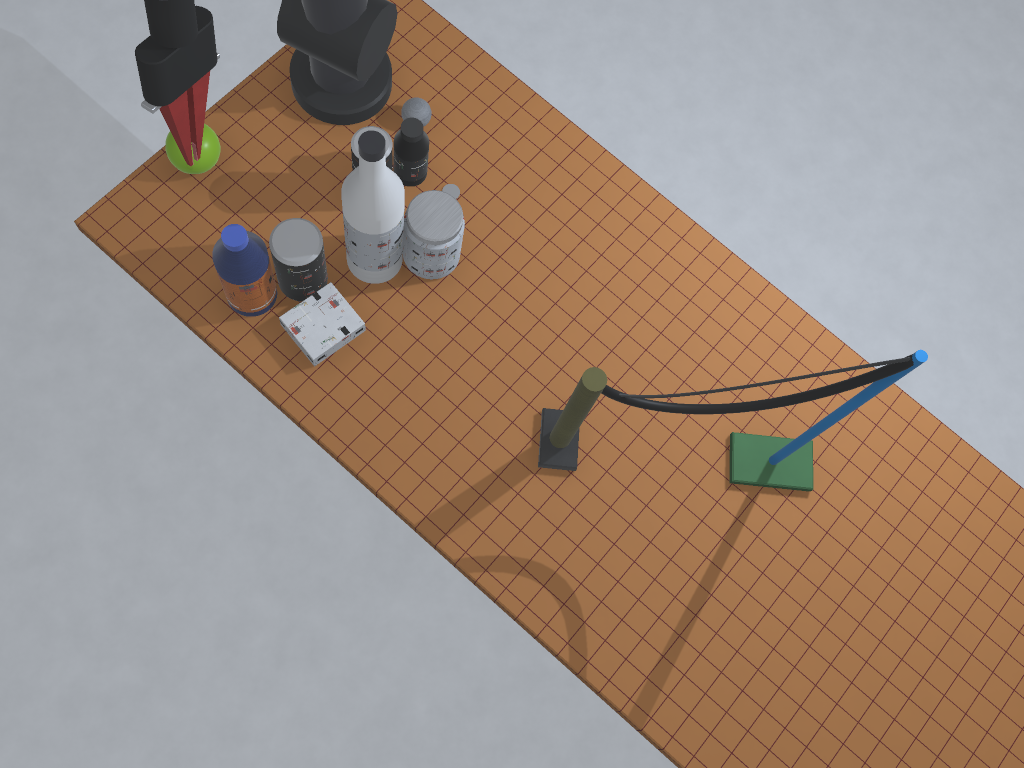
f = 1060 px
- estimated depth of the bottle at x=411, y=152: 4.6 ft
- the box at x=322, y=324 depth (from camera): 4.5 ft
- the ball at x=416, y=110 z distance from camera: 4.9 ft
